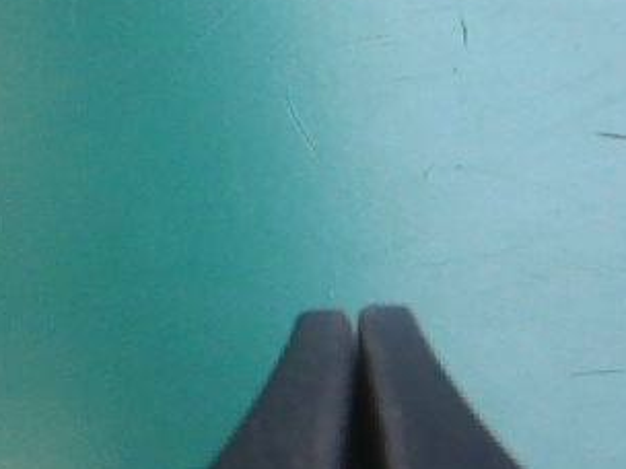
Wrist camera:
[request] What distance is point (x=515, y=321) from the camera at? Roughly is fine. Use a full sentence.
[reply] The camera sees point (x=515, y=321) at a depth of 26 cm.
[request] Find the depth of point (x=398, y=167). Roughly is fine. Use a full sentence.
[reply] Seen from the camera, point (x=398, y=167) lies at a depth of 28 cm.
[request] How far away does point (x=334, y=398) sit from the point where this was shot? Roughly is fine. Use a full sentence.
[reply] In this image, the depth of point (x=334, y=398) is roughly 10 cm.
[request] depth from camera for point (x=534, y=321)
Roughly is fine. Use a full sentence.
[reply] Point (x=534, y=321) is at a depth of 26 cm.
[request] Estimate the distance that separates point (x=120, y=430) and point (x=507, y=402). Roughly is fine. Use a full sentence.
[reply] Point (x=120, y=430) and point (x=507, y=402) sit about 10 cm from each other.
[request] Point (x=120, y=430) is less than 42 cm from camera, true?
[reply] Yes
